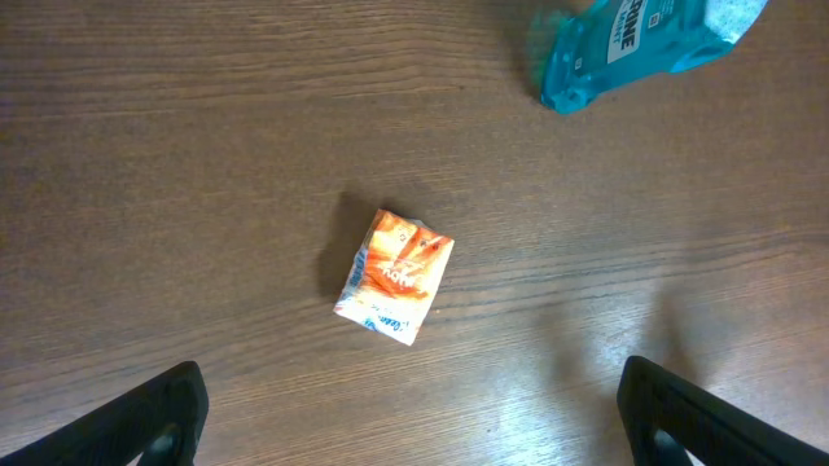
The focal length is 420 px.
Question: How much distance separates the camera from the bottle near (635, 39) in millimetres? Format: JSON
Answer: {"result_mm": 221}

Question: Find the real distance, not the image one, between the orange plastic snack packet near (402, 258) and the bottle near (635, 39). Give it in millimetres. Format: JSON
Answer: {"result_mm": 174}

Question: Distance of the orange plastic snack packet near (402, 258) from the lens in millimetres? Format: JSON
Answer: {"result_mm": 251}

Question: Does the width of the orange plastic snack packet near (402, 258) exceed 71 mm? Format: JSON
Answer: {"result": false}

